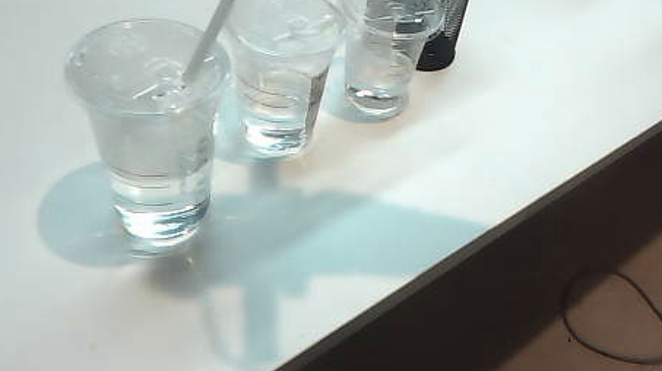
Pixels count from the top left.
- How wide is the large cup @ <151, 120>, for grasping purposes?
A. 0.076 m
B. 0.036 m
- A
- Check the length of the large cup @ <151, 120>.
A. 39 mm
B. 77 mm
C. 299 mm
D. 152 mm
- D
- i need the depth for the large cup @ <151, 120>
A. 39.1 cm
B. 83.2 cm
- A
